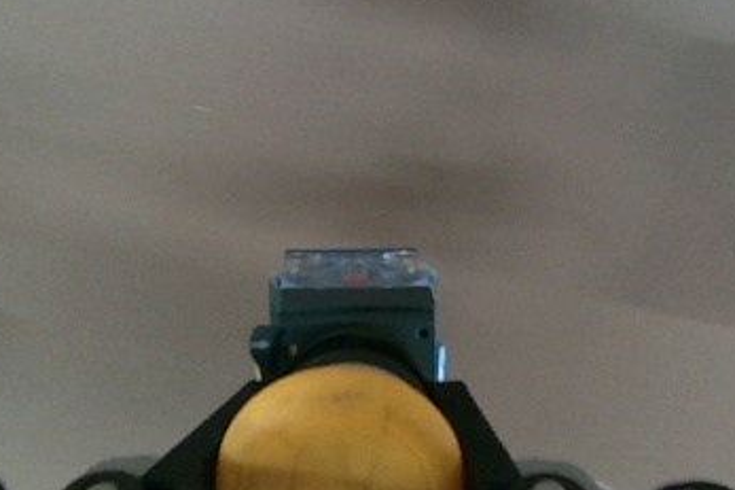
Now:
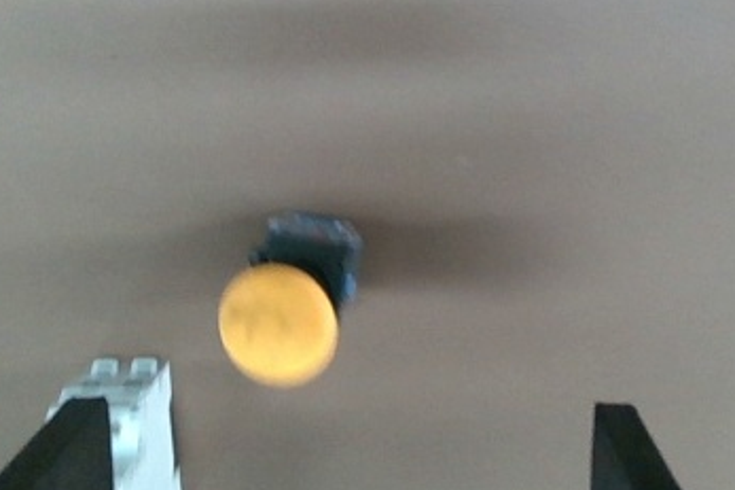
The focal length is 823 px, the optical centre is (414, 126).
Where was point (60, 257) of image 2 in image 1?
out of view
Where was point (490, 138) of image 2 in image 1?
[235, 94]
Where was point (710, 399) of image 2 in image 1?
hidden
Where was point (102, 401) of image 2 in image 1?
on the gripper
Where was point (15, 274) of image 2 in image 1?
out of view
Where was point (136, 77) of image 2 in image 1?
out of view
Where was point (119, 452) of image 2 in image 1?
out of view
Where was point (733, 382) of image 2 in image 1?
hidden
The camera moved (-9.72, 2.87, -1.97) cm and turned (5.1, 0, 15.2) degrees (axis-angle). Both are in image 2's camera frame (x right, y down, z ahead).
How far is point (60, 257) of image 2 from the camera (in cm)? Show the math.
Match in image 1: out of view, so can't triangulate
Estimated depth: about 34.4 cm
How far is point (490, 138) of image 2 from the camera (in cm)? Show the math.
Match in image 1: (235, 94)
Lens distortion: small
With the camera's turn undone = (235, 94) rotated by (-5.1, 0, -15.2) degrees = (242, 215)
Disparity in x = 242 - 490 = -248 px
Pixels from centre = 242 - 414 = -172 px
Depth = (focal length * move right - pixels from centre * move ahead) / disparity = (823 * (-9.72) - (-172) * (-1.97)) / (-248) = (-7999.56 - 338.84) / (-248) = -8338.4 / (-248) = 33.6 cm
